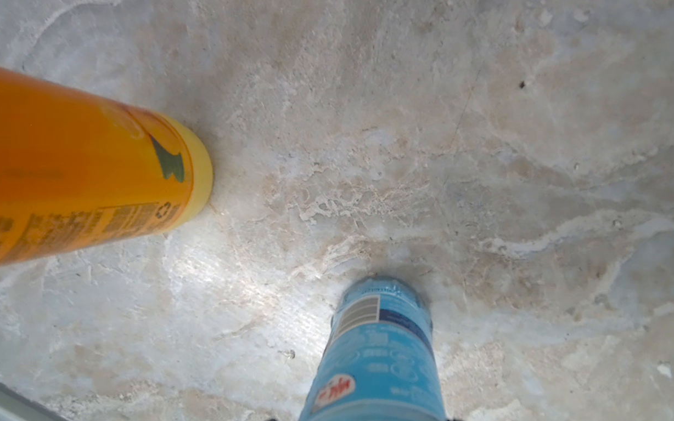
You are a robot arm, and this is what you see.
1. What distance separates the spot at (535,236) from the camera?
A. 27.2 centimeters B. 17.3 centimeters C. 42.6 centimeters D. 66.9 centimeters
B
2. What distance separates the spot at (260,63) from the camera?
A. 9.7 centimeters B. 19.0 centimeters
B
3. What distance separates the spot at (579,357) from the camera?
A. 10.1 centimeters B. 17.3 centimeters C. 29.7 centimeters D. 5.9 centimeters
B
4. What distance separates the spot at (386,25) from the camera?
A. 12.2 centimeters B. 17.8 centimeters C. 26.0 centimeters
B
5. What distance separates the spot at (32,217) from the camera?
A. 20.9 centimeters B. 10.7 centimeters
B
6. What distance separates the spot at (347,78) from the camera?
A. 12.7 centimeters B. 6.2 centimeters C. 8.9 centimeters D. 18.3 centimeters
D
